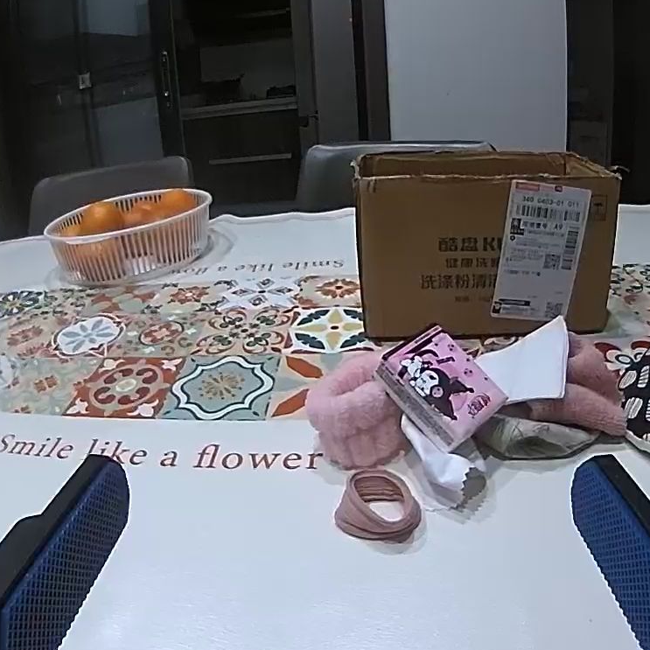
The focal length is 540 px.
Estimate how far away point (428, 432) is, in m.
0.32
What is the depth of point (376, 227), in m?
0.44
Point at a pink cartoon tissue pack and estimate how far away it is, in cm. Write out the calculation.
Pixel: (441, 388)
Edges: (399, 343), (477, 428)
Size in pixels = sqrt((477 - 399)^2 + (428 - 343)^2) = 115 px
Real size: about 6.9 cm
Distance from the camera = focal length * real size / size in pixels = 540 * 6.9 / 115 = 32.4 cm
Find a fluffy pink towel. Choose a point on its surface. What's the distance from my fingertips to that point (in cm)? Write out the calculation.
Where the fingertips would meet: at (348, 446), depth: about 13.1 cm
Fluffy pink towel: at (353, 415), depth: about 32.0 cm
Ahead = object depth - fingertip depth = 32.0 - 13.1 = 18.9 cm
Right of the fingertips: about 0.3 cm
Down from the fingertips: about 3.1 cm
Total distance = sqrt(ahead^2 + right^2 + down^2) = sqrt(18.9^2 + 0.3^2 + 3.1^2) = 19.2 cm
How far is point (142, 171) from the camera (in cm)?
95.0
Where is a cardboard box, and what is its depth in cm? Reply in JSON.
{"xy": [426, 202], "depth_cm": 42.9}
